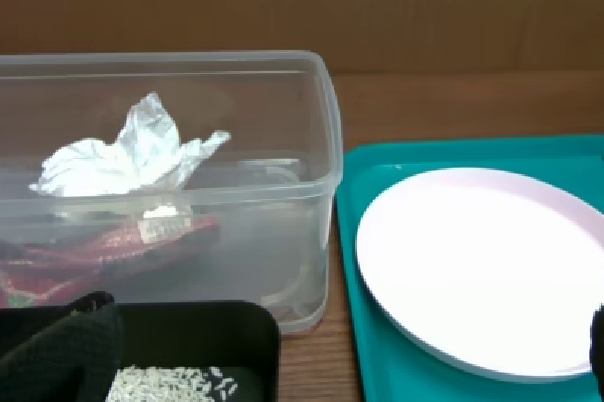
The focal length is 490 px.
To center on the white tissue, the arm must translate left.
Relative to the gripper, the black tray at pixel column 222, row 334 is on the left.
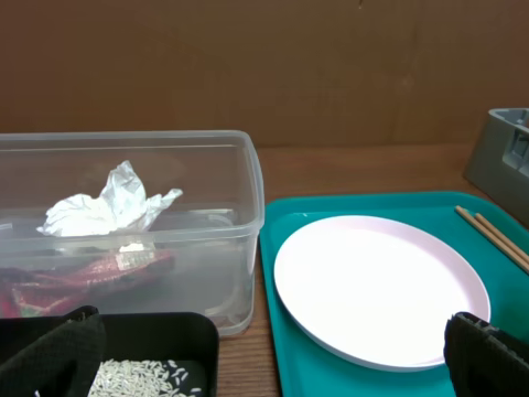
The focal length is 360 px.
To center on the white tissue, the arm must translate left.
Relative to the gripper, the teal tray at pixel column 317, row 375 is on the right.
